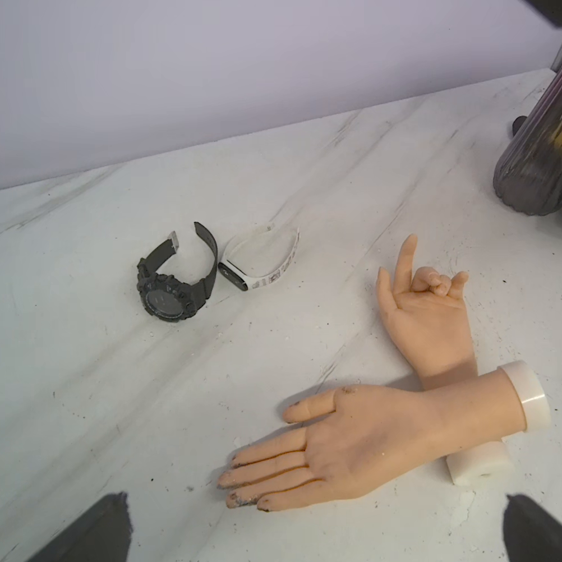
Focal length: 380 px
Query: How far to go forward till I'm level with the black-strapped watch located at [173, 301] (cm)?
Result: Approx. 27.4 cm.
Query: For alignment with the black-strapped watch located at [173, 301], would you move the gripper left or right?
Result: Left for the black-strapped watch located at [173, 301].
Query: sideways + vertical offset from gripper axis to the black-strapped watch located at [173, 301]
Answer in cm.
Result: You'd move 14.5 cm left and 8.1 cm down.
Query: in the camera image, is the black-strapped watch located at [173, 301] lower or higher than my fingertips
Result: The black-strapped watch located at [173, 301] is higher in the camera image.
